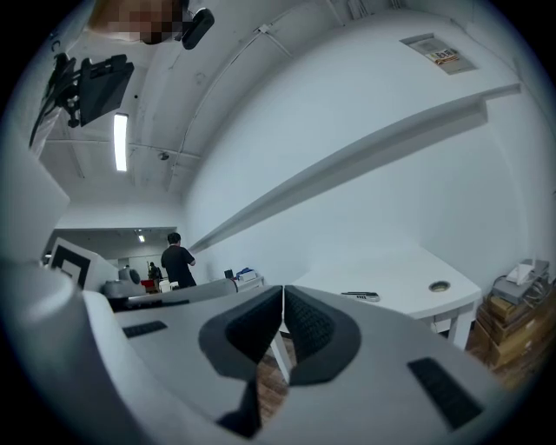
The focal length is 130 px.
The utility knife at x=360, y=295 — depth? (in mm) Approximately 386 mm
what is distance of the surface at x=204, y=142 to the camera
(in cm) Approximately 203.7 cm
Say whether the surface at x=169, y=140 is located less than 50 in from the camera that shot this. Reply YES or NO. NO
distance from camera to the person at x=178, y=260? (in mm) Approximately 1606 mm
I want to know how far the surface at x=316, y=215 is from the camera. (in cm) Approximately 97.3 cm
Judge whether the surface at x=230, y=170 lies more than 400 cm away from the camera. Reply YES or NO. NO
